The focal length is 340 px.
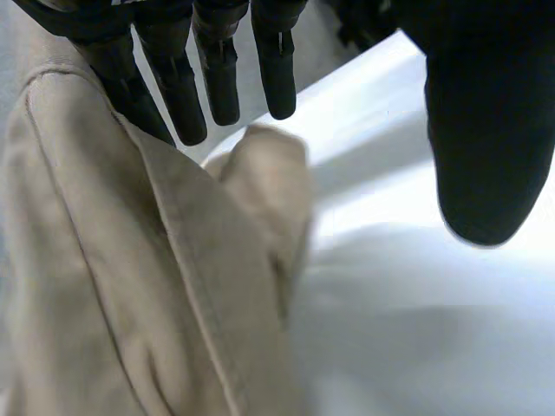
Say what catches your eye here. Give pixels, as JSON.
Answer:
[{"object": "shorts", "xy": [131, 286]}]

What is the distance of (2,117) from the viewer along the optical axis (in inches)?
23.73
